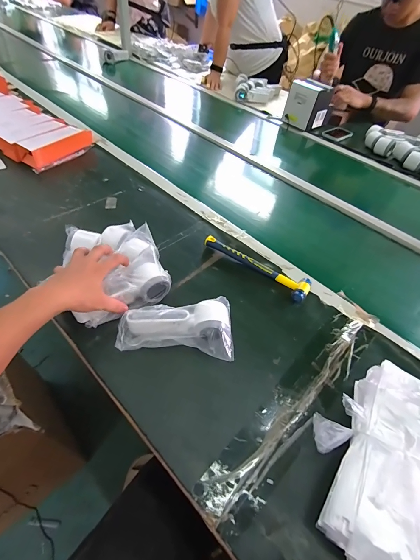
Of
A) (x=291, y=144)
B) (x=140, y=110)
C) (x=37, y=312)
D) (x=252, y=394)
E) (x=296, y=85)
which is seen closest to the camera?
(x=37, y=312)

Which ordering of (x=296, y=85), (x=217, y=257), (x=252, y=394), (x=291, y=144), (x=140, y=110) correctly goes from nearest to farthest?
(x=252, y=394) < (x=217, y=257) < (x=296, y=85) < (x=291, y=144) < (x=140, y=110)

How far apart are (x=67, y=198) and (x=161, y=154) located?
5.423 ft

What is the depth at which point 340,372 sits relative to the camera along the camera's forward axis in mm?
457

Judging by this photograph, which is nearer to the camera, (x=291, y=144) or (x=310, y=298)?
(x=310, y=298)

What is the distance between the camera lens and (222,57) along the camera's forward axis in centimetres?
139.1

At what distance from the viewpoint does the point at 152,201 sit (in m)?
0.73

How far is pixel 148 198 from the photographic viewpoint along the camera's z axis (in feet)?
2.41

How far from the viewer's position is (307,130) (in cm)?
112.5

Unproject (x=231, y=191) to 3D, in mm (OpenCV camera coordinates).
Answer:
(225, -908, 2850)

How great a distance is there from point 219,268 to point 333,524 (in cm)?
43.1

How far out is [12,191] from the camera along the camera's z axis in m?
0.67

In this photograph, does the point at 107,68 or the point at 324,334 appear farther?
the point at 107,68

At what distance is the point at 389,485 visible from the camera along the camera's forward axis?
0.32m

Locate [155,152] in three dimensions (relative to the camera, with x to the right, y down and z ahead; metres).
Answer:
(-0.431, -1.011, 2.184)

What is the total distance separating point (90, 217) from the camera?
675 millimetres

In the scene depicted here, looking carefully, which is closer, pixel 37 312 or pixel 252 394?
pixel 37 312

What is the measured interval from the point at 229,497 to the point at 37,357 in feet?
3.75

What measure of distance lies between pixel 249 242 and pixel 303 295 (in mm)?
187

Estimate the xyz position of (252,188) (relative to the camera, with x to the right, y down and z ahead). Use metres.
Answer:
(0.419, -0.907, 2.740)

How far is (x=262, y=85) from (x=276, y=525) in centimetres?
163.4

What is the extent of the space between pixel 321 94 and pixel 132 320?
1096mm

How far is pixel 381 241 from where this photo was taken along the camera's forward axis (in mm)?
789
